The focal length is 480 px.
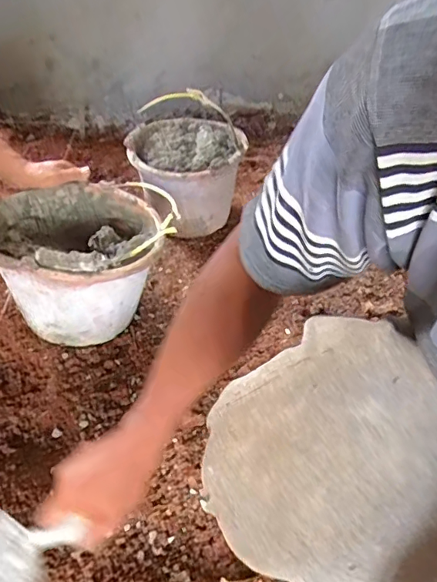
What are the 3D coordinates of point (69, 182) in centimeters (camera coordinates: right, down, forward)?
(-25.5, -18.6, 81.5)

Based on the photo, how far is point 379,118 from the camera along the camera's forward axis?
22.9 cm

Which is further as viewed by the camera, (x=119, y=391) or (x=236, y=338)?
(x=119, y=391)

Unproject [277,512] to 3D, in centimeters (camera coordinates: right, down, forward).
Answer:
(2.7, 10.3, 22.7)

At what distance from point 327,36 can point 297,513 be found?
57.25 inches

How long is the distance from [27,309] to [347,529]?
2.135ft

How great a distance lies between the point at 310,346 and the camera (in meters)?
0.293

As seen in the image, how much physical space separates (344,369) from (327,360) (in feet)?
0.040

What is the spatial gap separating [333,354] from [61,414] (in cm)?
53.0

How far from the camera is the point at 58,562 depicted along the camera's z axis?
1.722ft

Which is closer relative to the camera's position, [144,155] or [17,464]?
[17,464]

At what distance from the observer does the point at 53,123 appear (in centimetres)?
155.0

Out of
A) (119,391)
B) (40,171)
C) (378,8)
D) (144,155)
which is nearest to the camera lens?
(119,391)

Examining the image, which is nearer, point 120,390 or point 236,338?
point 236,338

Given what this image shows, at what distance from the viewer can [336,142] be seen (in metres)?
0.259

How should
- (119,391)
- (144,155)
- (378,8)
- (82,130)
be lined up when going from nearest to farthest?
(119,391)
(144,155)
(378,8)
(82,130)

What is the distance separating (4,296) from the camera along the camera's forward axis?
87.3 centimetres

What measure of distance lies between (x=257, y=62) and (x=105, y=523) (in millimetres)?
1472

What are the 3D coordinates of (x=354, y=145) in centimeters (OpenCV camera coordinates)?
(6.9, -7.4, 24.6)

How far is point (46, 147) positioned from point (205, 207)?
719 millimetres

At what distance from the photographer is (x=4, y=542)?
454mm

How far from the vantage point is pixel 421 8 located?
0.702ft

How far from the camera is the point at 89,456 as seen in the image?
48.3 centimetres
